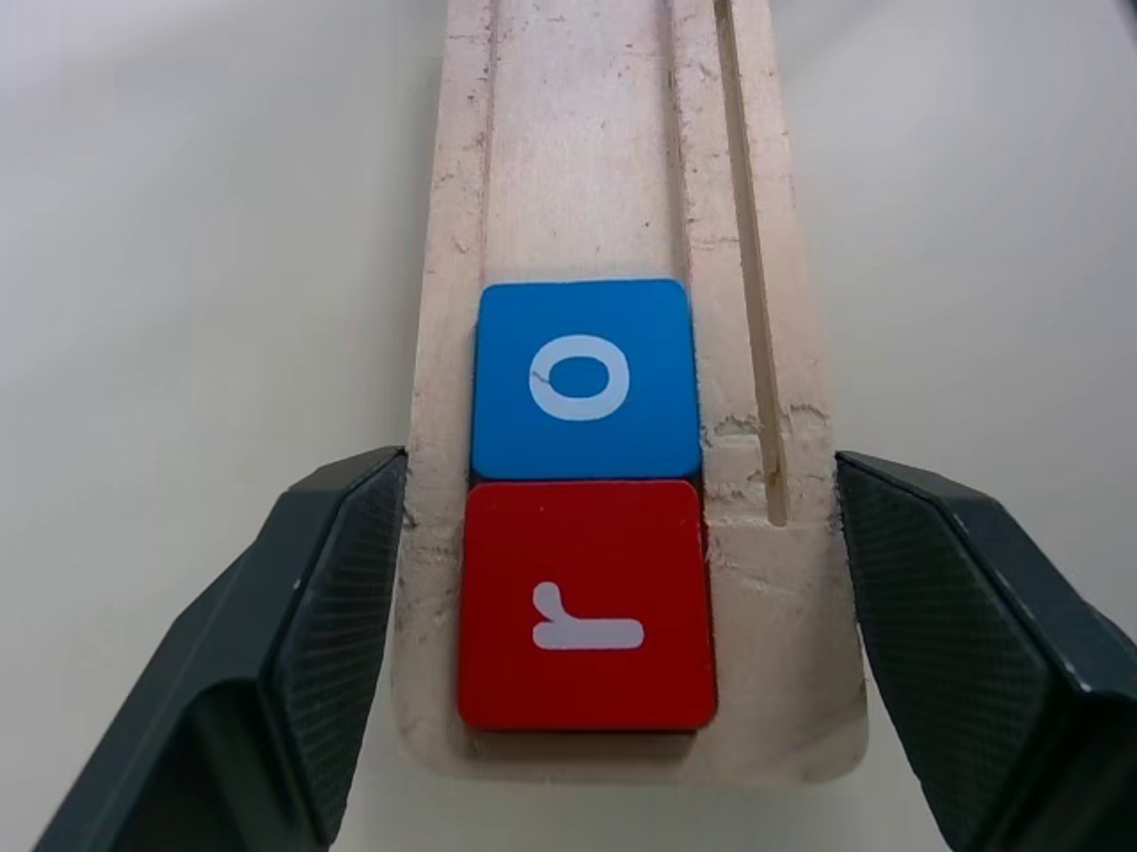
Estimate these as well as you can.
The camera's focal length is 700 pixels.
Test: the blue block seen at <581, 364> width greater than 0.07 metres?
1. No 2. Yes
1

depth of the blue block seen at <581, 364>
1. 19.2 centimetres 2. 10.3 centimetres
2

